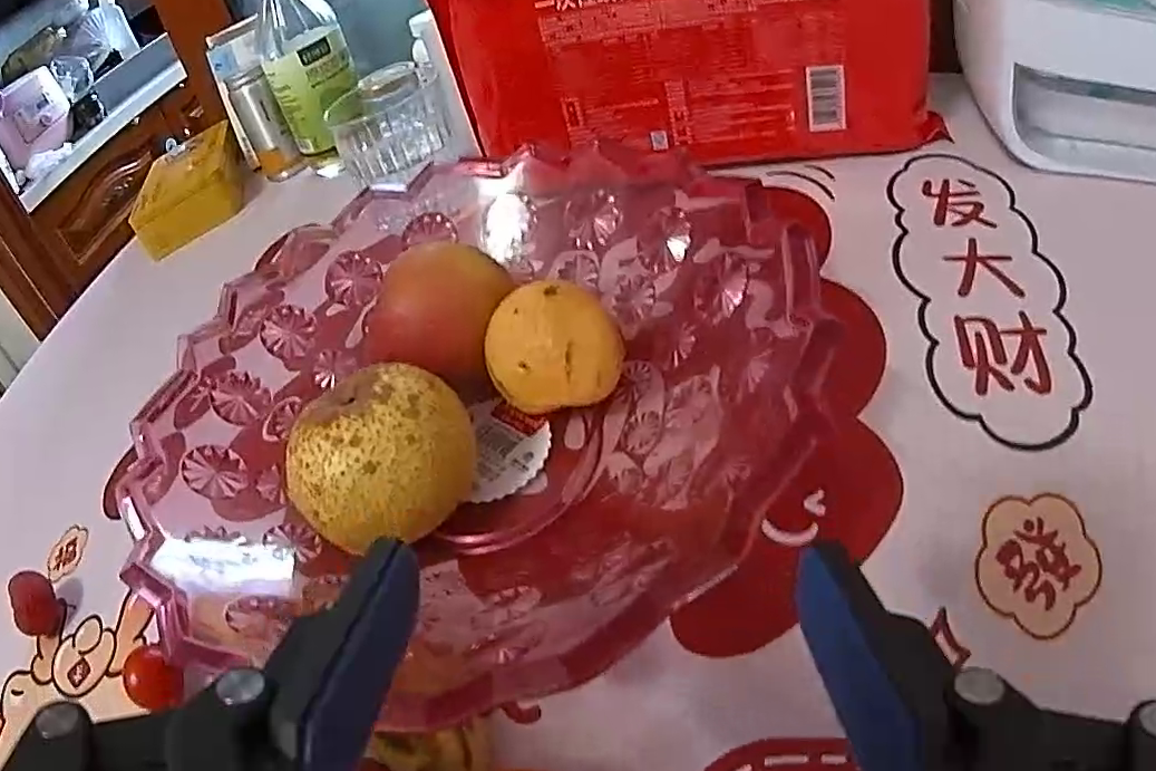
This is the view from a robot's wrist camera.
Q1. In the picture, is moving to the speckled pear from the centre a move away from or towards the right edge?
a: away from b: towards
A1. a: away from

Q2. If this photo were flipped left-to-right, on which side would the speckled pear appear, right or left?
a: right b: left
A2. a: right

